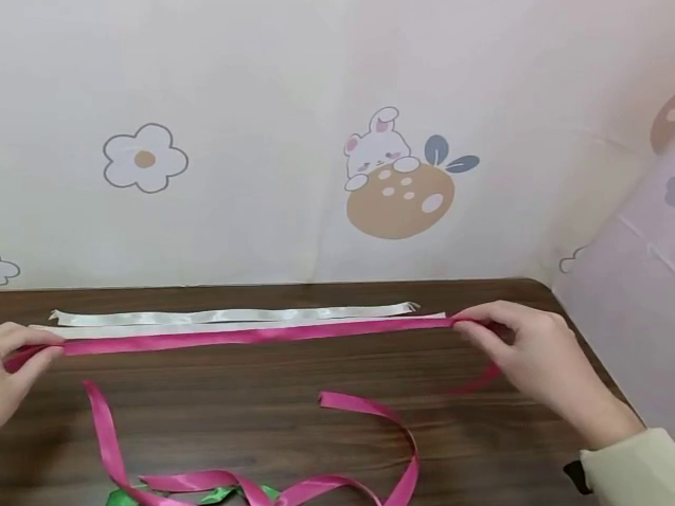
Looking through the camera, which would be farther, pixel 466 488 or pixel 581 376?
pixel 466 488

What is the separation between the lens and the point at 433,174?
0.627 m

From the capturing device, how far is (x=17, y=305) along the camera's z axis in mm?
590

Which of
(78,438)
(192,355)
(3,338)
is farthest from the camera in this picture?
(192,355)

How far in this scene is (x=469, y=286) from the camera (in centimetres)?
81.8

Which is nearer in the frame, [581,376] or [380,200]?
[581,376]

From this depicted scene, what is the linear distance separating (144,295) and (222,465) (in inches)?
11.24

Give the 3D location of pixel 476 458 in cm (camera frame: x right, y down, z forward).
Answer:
(15.1, 25.4, 56.7)

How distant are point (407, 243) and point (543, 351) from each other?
29.9cm

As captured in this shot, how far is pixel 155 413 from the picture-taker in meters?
0.521

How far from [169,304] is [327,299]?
0.230 m

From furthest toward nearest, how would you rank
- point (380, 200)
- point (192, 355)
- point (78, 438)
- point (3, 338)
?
1. point (380, 200)
2. point (192, 355)
3. point (78, 438)
4. point (3, 338)

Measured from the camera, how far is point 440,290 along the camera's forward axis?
799 millimetres

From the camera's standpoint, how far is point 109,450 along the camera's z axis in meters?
0.481

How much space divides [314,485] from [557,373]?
10.16 inches

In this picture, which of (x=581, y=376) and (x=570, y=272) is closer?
(x=581, y=376)

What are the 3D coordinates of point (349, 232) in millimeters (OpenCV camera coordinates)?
(14, -29, 685)

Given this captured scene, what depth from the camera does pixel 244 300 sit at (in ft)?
2.273

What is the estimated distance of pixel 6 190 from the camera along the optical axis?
48.7cm

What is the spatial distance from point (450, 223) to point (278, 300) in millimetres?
258

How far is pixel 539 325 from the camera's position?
45.6 centimetres

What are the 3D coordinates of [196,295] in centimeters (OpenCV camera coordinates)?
(-20.1, 6.6, 68.0)

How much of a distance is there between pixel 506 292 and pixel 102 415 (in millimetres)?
608
